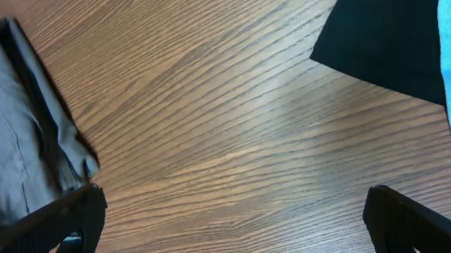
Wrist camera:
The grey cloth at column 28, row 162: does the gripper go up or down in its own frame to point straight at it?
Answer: In gripper coordinates, pointing straight at the grey cloth at column 28, row 162 requires the gripper to move down.
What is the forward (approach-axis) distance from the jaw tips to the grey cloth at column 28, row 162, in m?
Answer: Only counting the approach direction, the grey cloth is forward of the fingertip plane by 0.256 m.
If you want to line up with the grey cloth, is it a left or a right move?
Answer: The grey cloth is positioned to the gripper's left.
